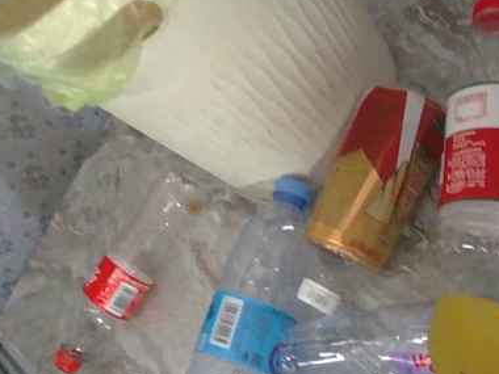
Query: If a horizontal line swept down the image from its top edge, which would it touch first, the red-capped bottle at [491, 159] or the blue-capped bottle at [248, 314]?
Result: the red-capped bottle
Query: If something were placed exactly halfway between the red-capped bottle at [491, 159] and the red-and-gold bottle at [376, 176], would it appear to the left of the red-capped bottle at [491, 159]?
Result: yes
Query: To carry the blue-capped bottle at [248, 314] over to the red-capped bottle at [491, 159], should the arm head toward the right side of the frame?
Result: yes
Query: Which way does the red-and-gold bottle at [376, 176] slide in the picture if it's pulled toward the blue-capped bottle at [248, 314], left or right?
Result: left
